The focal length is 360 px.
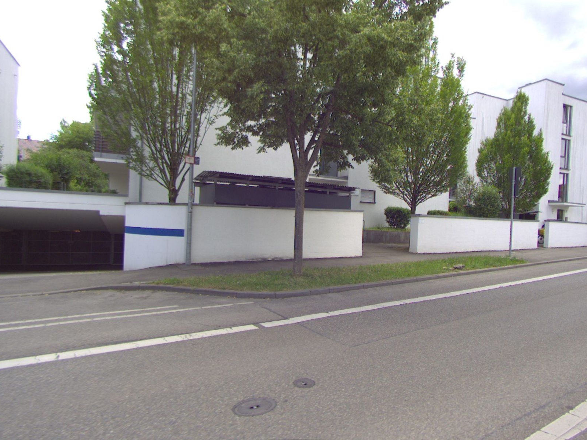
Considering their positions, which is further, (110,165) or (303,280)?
(110,165)

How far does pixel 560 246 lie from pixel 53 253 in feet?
103

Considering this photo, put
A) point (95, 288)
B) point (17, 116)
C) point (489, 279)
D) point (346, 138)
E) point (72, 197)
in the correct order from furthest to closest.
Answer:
point (17, 116) → point (72, 197) → point (489, 279) → point (346, 138) → point (95, 288)

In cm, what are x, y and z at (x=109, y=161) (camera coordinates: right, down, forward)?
(-855, -264, 1700)

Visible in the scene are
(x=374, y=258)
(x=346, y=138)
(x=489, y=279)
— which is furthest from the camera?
(x=374, y=258)

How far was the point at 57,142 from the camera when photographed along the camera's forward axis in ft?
123

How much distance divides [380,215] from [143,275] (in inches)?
625

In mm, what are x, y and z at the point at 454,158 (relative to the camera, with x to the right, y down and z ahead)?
(6809, -2471, 15127)

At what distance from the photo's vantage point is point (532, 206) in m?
30.3

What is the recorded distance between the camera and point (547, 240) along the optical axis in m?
22.6

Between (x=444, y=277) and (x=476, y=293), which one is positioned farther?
(x=444, y=277)

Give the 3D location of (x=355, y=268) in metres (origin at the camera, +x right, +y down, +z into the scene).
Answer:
(1.70, 1.29, 9.84)

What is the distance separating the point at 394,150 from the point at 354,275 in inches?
175

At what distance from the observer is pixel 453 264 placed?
1133cm

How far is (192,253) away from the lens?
10.3 meters

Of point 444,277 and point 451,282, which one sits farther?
point 444,277

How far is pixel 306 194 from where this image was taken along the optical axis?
42.1 ft

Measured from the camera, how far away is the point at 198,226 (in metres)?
10.4

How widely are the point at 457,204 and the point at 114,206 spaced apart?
79.7 ft

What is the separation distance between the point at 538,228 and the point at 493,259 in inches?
660

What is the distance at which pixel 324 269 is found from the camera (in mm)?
9817

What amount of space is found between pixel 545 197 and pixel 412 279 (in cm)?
2861

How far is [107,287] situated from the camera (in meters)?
7.62
